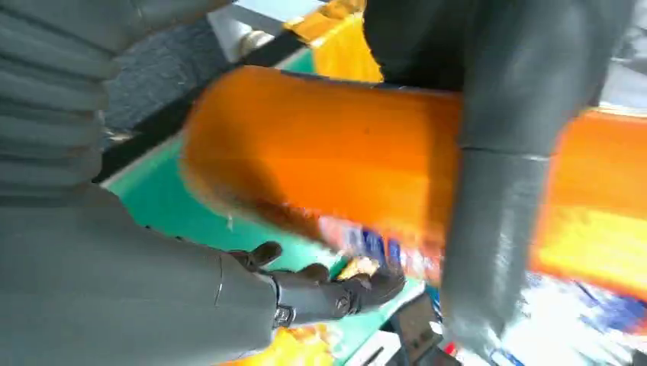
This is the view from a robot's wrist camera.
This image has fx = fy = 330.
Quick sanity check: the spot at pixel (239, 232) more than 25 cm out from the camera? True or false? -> true
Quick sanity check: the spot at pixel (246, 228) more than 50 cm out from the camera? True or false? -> false
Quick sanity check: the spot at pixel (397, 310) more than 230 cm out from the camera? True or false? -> false
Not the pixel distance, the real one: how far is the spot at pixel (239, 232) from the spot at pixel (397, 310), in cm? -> 75.0 cm
